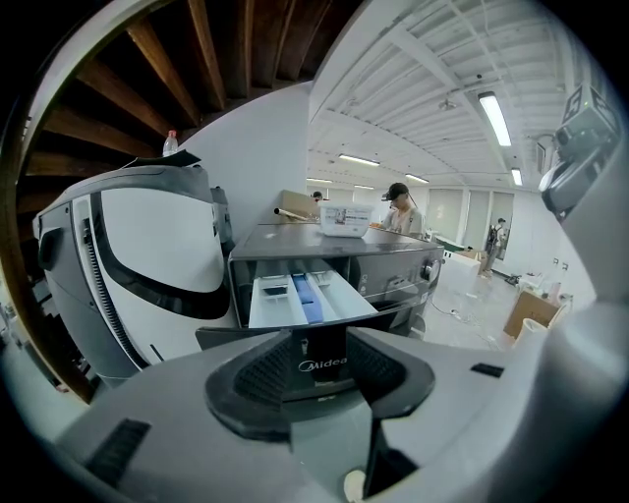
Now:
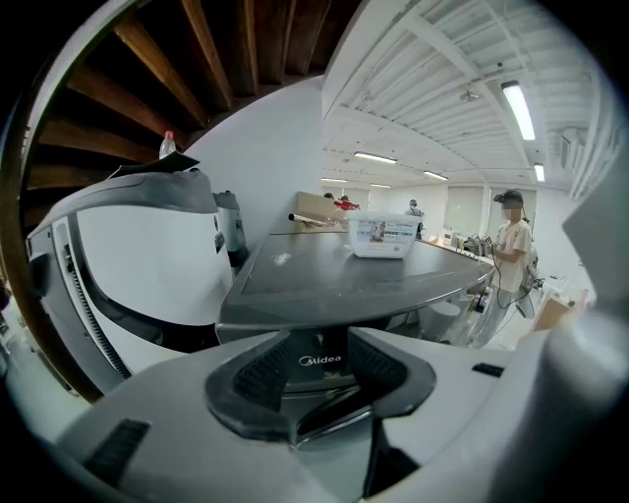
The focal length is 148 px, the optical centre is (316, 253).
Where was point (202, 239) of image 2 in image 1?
[203, 223]
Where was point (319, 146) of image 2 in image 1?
[305, 148]
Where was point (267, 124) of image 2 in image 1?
[257, 125]
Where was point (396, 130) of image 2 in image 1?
[379, 134]
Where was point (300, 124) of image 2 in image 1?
[287, 126]
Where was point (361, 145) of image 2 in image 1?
[345, 148]
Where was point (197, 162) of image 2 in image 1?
[198, 160]
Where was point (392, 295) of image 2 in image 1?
[342, 250]
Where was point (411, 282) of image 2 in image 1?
[359, 247]
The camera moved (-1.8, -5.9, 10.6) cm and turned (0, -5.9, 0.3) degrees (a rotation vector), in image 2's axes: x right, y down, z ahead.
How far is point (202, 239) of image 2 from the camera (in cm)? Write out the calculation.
Match in image 1: (203, 223)
Lens distortion: too large to triangulate
Depth ≈ 32.4 cm
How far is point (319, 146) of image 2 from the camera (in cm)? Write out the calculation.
Match in image 1: (305, 148)
Lens distortion: too large to triangulate
Depth ≈ 138.3 cm
